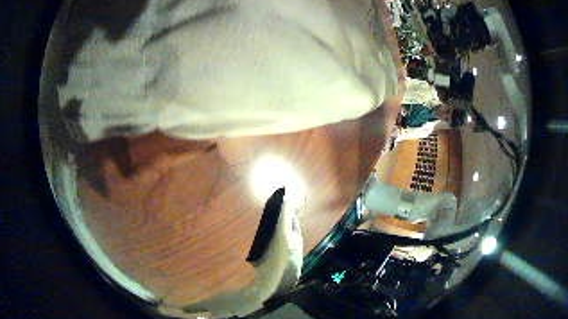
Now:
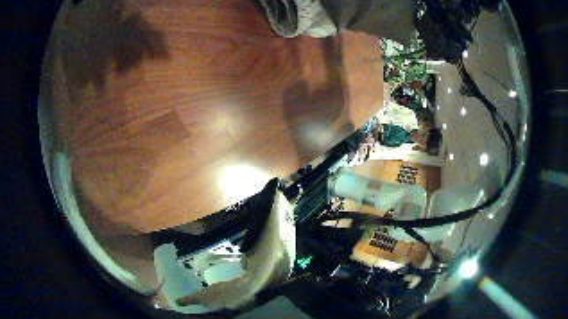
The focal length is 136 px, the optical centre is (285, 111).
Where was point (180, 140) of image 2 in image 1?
[182, 278]
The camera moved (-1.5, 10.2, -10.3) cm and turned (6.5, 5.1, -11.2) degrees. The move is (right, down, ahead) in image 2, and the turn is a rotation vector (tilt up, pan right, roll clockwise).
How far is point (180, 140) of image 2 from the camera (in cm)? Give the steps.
Match in image 1: (182, 278)
Lens distortion: too large to triangulate
Depth ≈ 11.4 cm
